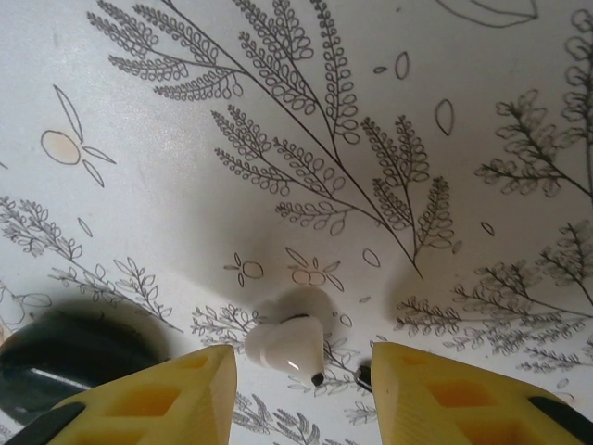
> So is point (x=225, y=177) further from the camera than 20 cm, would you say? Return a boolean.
false
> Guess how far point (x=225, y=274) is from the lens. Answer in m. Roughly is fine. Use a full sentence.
In camera coordinates, point (x=225, y=274) has a depth of 0.10 m.
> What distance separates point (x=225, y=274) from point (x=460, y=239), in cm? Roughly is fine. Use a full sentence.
A straight line from point (x=225, y=274) to point (x=460, y=239) would be 6 cm long.
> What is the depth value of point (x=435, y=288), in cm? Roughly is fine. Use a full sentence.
Point (x=435, y=288) sits 9 cm from the camera.
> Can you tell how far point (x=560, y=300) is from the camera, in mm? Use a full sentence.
Point (x=560, y=300) has a depth from the camera of 93 mm.
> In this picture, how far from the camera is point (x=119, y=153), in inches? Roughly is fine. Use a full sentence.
The camera sees point (x=119, y=153) at a depth of 3 in.
